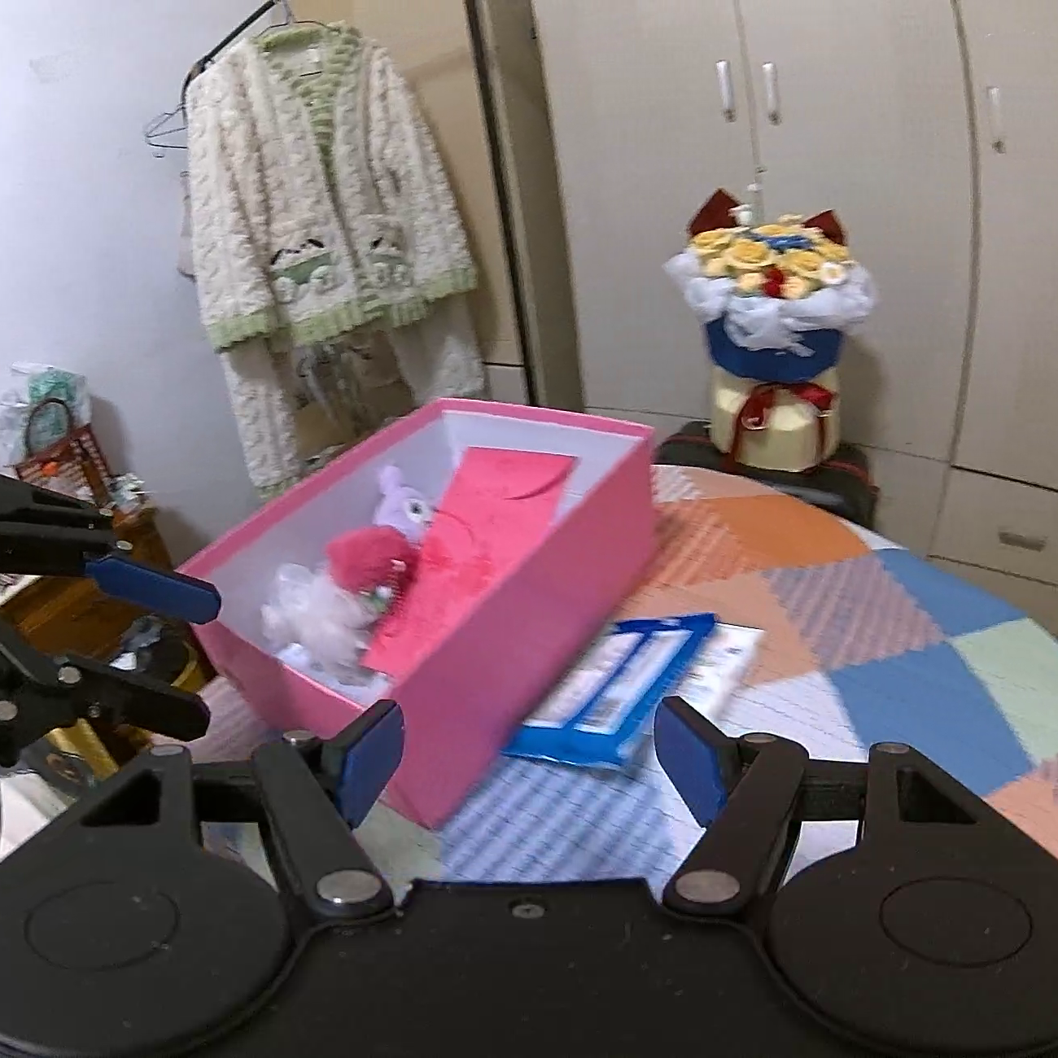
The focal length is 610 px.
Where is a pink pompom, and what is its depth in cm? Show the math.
Pixel: (366, 556)
Endpoints: (327, 560), (417, 560)
Apparent span = 417 - 327 = 90 px
Physical span ≈ 6.0 cm
Distance = focal length * physical span / apparent span = 610 * 6.0 / 90 = 40.7 cm
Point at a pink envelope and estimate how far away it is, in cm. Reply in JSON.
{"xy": [487, 538], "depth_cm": 39.8}
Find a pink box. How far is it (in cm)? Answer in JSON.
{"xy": [519, 603], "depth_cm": 31.9}
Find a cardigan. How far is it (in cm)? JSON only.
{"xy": [324, 237], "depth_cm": 93.2}
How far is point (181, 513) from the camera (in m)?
1.52
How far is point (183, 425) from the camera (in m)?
1.45
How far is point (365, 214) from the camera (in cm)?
99.5
